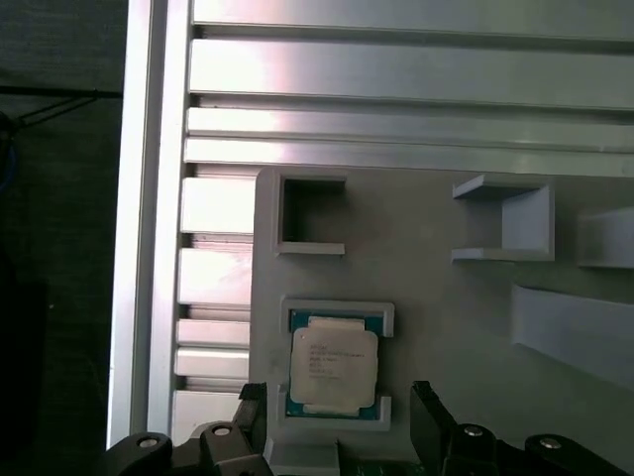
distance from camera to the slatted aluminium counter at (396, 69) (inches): 9
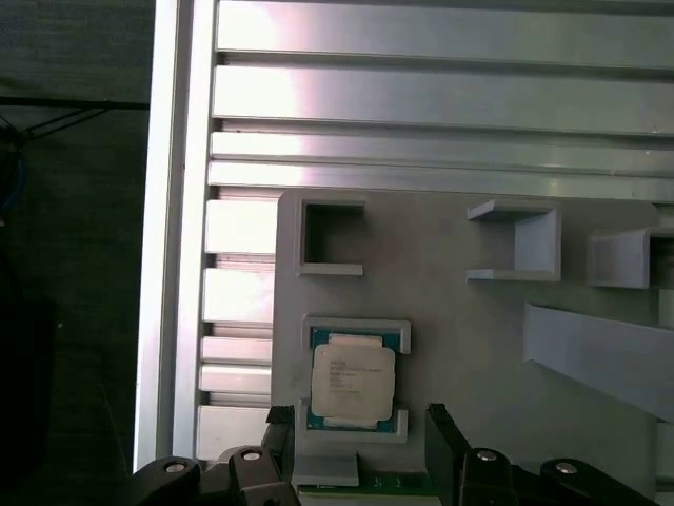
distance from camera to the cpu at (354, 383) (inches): 9
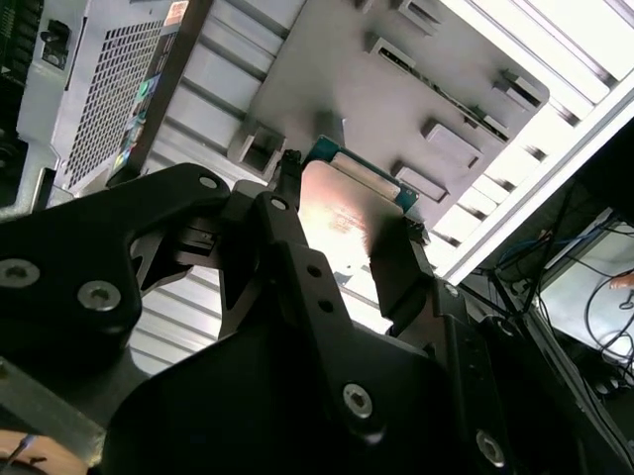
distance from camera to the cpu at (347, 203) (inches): 6
